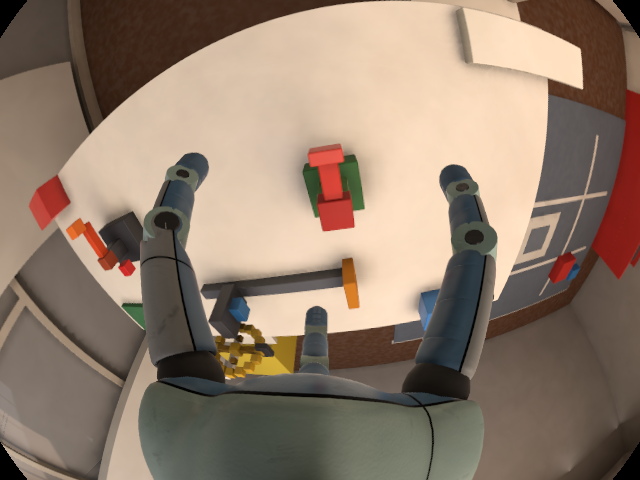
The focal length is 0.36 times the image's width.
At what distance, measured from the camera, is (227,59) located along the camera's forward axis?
8.24 inches

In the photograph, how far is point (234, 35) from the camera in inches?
7.45

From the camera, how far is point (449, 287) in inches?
2.34

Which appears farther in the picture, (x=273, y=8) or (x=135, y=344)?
(x=135, y=344)

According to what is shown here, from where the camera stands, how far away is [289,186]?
0.322 metres

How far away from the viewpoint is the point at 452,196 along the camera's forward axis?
0.088m

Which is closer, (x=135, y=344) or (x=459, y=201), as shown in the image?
(x=459, y=201)

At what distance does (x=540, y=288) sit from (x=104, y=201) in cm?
308.4

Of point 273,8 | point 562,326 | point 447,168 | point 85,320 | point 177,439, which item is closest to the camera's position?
point 177,439

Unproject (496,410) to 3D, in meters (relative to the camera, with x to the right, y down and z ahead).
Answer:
(1.910, 1.845, 1.433)

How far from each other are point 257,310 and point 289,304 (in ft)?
0.287

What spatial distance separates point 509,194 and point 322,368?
1.360 feet

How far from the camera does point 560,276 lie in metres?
1.290

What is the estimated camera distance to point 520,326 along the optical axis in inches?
80.39

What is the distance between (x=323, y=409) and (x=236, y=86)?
32.2cm

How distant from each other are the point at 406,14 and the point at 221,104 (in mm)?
268

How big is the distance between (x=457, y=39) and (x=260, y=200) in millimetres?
372

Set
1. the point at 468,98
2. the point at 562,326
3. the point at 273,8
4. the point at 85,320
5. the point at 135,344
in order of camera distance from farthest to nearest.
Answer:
the point at 562,326 > the point at 135,344 > the point at 85,320 > the point at 273,8 > the point at 468,98

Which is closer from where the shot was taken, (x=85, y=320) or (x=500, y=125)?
(x=500, y=125)

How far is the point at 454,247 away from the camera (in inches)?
2.68

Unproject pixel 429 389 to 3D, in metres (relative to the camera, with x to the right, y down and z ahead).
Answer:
(0.026, 0.035, 0.041)

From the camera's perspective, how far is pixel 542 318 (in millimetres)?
1968

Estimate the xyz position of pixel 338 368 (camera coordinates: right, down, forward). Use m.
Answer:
(0.223, 1.546, 2.441)
